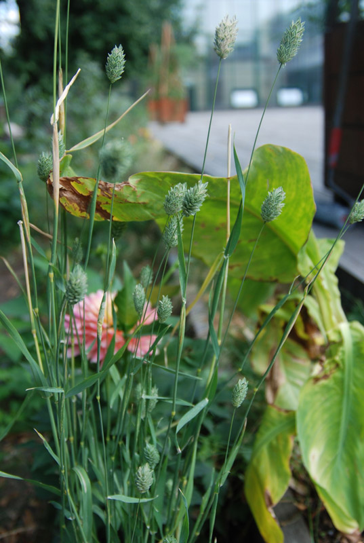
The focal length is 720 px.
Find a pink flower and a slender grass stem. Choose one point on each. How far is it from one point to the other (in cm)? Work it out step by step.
Pink flower: pixel (106, 328), depth ≈ 74.9 cm
Slender grass stem: pixel (96, 186), depth ≈ 57.7 cm
Difference in the image plane ≈ 12.8 cm
Depth difference = 74.9 - 57.7 = 17.2 cm
Straight-line distance = √(difference in the image plane² + depth difference²) = √(12.8² + 17.2²) = 21.4 cm
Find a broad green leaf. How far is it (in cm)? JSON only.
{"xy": [214, 210], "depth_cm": 91.5}
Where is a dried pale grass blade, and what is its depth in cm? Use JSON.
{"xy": [55, 167], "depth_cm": 59.2}
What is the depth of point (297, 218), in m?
0.920
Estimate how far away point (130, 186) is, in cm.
72.4
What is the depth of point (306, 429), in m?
0.888
